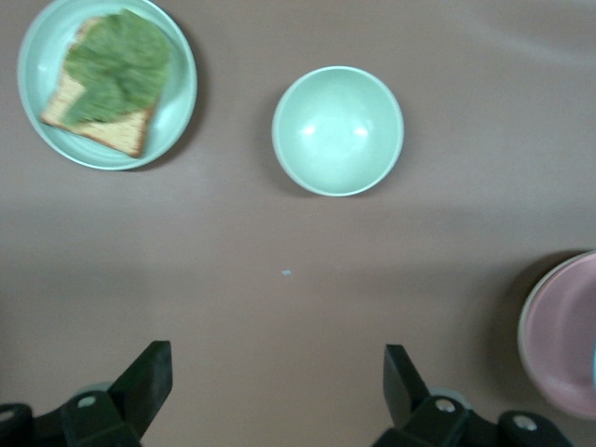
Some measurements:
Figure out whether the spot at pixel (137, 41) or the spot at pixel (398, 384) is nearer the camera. The spot at pixel (398, 384)
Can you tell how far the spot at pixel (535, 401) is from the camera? ~459 mm
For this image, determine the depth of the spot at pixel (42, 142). ~435 mm
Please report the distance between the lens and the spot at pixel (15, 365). ~461 mm
